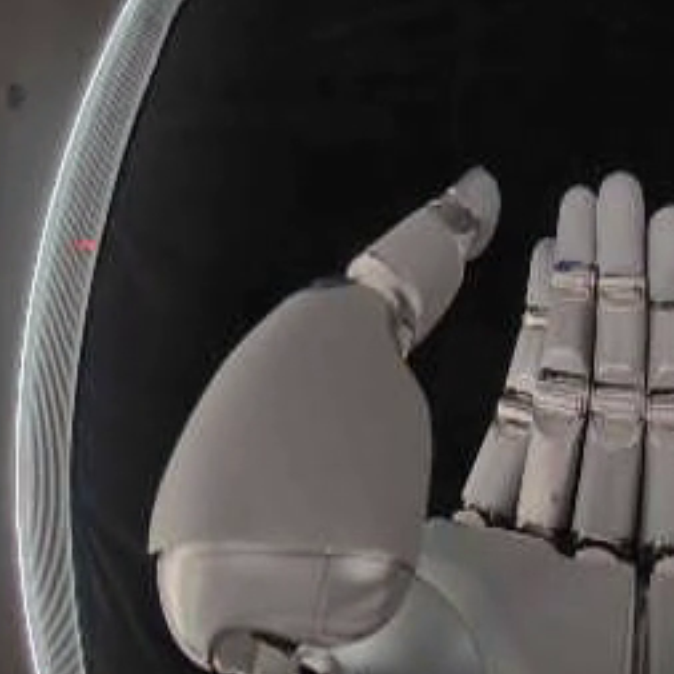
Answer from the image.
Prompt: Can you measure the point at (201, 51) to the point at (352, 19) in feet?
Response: About 2.2 ft

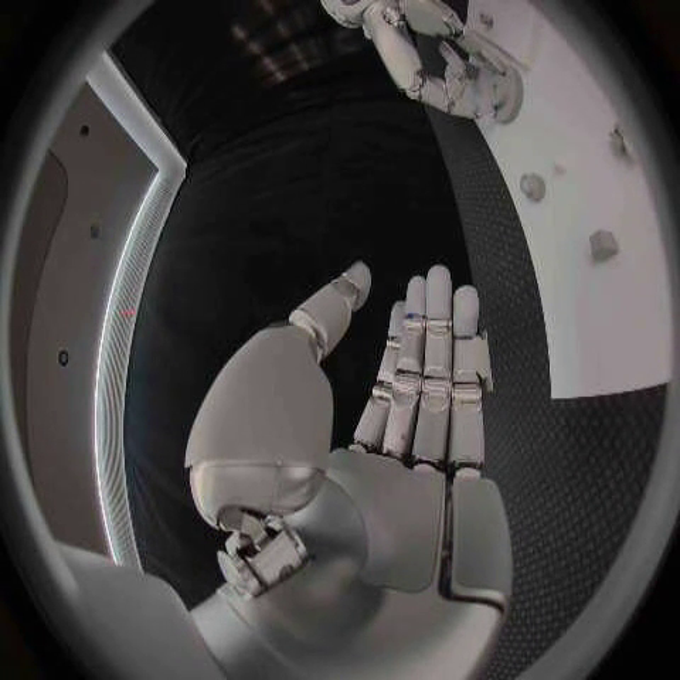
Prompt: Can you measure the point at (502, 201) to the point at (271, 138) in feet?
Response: About 4.5 ft

